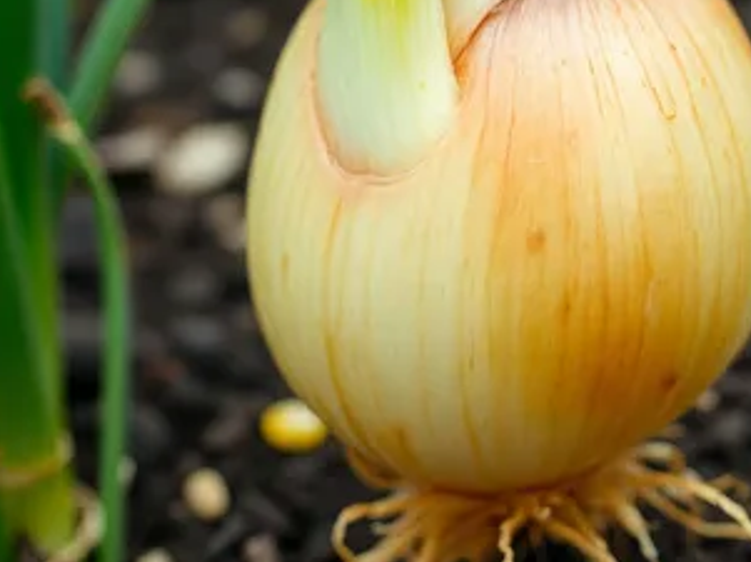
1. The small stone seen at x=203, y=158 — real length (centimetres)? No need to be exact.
2 cm.
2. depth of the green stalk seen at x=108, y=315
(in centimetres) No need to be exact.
47 cm.
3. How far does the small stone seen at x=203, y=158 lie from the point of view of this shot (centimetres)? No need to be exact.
62 cm.
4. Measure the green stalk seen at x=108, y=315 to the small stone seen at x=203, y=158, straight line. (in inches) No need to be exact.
6 in.
